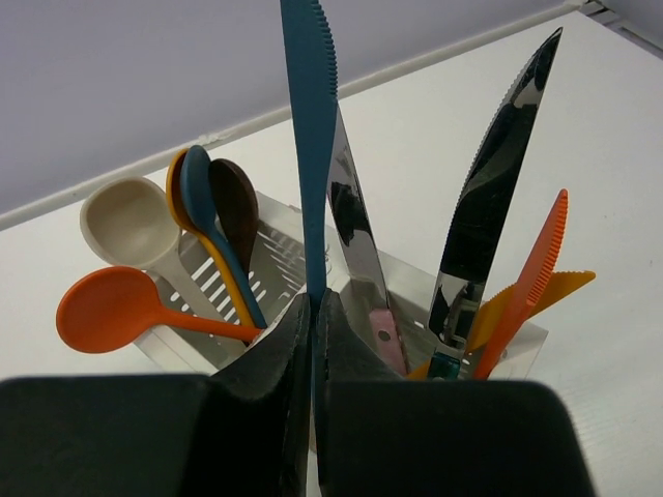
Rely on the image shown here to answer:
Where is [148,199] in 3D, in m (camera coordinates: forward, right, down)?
(0.213, -0.096, -0.027)

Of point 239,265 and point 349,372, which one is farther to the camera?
point 239,265

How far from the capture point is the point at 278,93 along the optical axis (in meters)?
0.511

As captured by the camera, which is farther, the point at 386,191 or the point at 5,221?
the point at 5,221

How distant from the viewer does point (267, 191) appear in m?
0.430

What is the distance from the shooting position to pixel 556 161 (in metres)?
0.375

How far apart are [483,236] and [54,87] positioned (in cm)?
47.6

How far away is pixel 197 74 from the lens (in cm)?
46.0

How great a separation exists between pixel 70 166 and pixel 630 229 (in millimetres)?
592

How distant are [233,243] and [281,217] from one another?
3.0 cm

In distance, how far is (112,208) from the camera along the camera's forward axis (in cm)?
20.3

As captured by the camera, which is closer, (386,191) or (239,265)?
(239,265)

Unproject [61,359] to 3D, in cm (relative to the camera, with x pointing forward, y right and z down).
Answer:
(36.2, -24.3, 9.7)

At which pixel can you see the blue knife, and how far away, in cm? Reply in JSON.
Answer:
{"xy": [308, 135], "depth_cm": 10.9}

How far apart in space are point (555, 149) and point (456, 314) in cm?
30.2

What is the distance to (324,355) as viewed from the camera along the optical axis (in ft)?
0.297

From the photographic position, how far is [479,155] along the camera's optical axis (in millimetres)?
133

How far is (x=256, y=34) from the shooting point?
0.446 meters
